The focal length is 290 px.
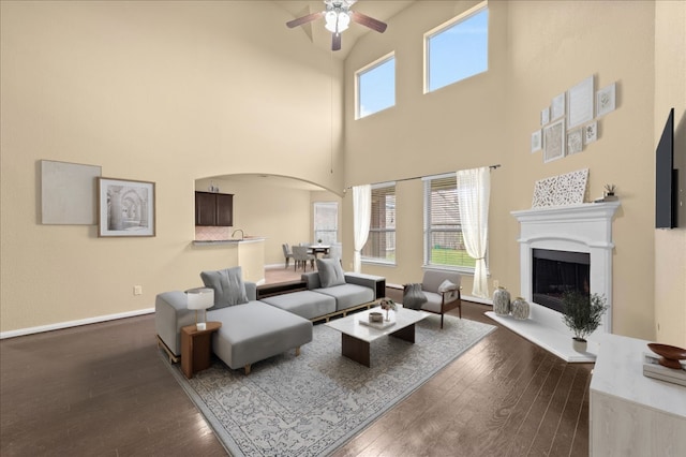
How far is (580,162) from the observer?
3.52 metres

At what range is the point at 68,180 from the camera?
13.2 ft

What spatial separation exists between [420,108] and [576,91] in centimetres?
297

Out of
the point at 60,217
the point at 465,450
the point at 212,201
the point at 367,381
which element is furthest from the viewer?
the point at 212,201

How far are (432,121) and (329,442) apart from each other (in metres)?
5.71

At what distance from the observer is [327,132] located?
7.33 metres

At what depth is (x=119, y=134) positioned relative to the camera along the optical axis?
4441 millimetres

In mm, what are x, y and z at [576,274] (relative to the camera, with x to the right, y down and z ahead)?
(2930, 572, 3646)

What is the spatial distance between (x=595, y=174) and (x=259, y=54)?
6138mm

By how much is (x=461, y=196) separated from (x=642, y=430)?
4.48 metres

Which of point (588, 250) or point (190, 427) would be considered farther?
point (588, 250)

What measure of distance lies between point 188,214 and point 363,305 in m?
3.46

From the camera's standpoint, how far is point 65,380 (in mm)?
2627

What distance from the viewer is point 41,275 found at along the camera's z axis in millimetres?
3852

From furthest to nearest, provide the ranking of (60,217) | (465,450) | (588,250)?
(60,217), (588,250), (465,450)

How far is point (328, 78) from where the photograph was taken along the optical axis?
7375mm

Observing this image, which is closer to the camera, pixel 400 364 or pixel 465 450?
pixel 465 450

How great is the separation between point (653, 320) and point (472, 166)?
10.8 feet

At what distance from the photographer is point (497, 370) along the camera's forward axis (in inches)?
111

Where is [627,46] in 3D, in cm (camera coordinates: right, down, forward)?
(293, -187, 299)

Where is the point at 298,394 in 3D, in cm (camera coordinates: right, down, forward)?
(-37, 137, 241)

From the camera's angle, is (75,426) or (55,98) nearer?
(75,426)

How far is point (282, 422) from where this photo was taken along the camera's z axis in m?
2.08
